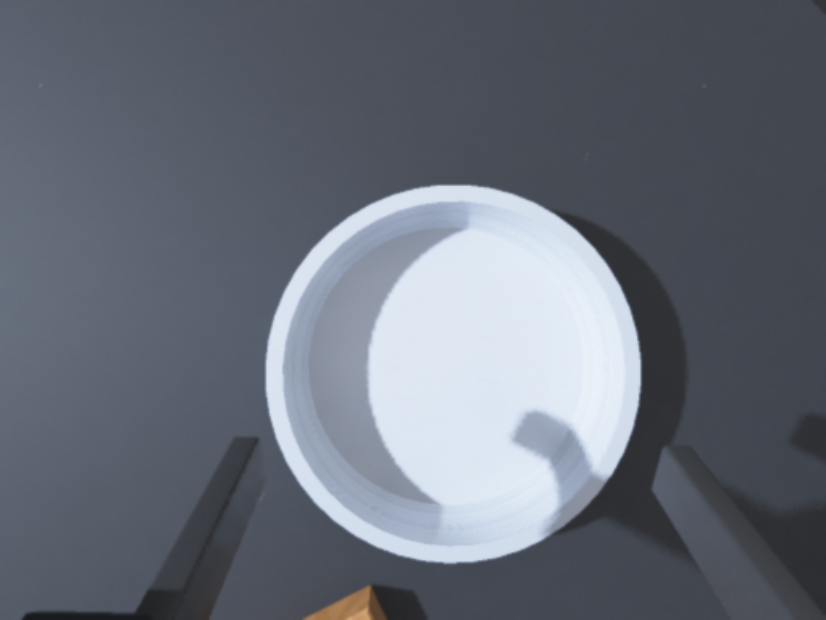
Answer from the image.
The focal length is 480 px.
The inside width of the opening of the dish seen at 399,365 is 10.7 cm.
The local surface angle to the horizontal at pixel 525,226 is 83°.
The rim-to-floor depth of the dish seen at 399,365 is 2.2 cm.
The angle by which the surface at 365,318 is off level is 0°.
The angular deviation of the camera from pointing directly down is 3°.
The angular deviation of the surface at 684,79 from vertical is 90°.
